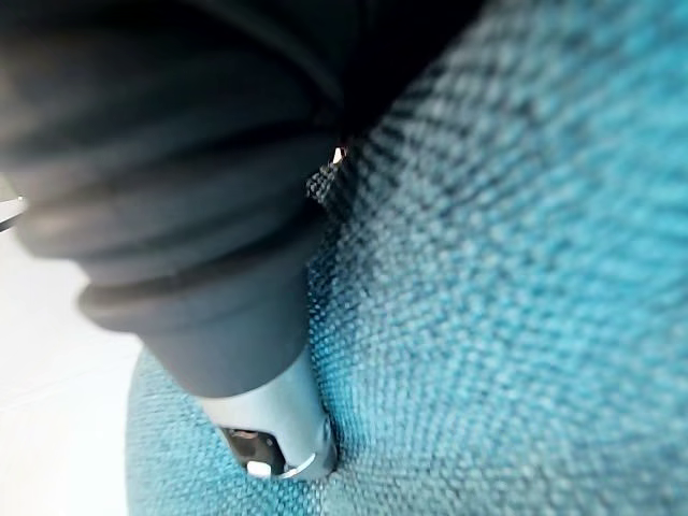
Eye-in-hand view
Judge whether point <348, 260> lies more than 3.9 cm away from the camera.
yes
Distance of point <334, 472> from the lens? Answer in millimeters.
94 mm
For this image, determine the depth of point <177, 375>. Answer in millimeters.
70 mm
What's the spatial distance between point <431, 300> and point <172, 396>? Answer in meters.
0.098 m
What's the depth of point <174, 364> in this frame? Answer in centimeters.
6.7 cm
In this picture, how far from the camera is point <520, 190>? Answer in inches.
1.8 in
